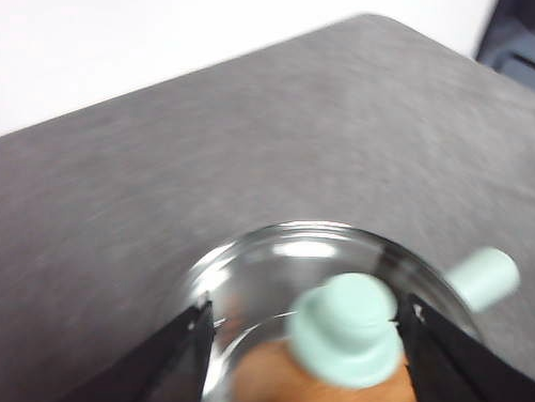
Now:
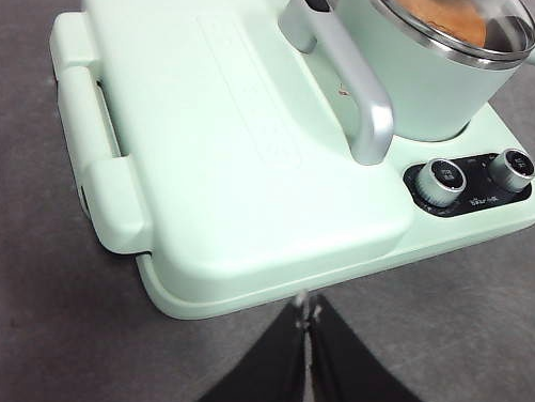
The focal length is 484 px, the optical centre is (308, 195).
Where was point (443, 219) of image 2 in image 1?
out of view
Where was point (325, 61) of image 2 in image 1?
out of view
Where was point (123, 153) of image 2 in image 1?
out of view
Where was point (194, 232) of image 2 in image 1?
out of view
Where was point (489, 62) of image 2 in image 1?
out of view
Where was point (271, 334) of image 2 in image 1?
on the gripper
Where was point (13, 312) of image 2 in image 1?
out of view
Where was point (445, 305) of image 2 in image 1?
out of view
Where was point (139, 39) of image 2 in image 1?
out of view
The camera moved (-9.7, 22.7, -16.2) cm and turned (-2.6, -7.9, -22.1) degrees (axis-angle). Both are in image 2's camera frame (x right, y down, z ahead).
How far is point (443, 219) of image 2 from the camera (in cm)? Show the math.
In image 1: out of view, so can't triangulate
Depth ≈ 35.5 cm
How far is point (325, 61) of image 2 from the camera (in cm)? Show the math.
In image 1: out of view, so can't triangulate
Depth ≈ 34.5 cm
